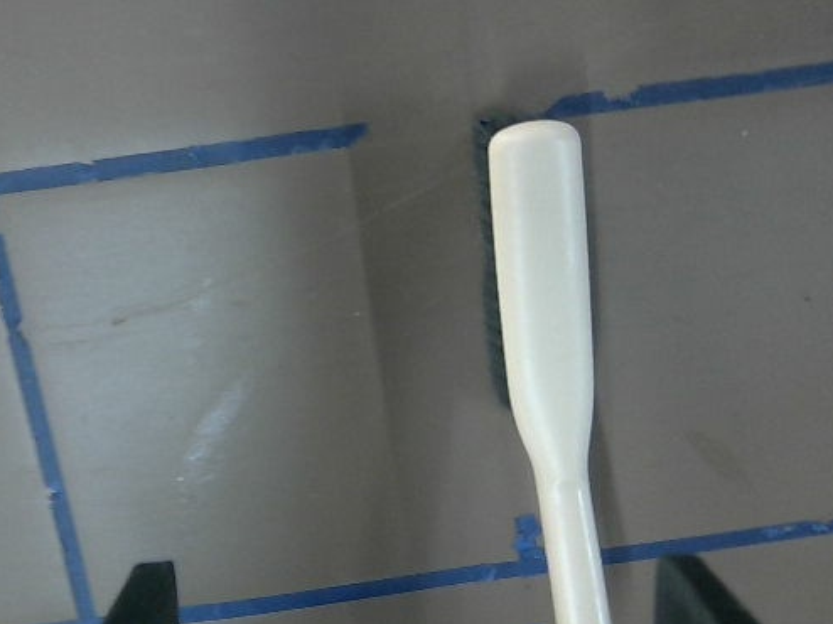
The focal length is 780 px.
State the distance between the gripper fingertips and the brush handle at (535, 159).
A. 236 mm
B. 423 mm
-> A
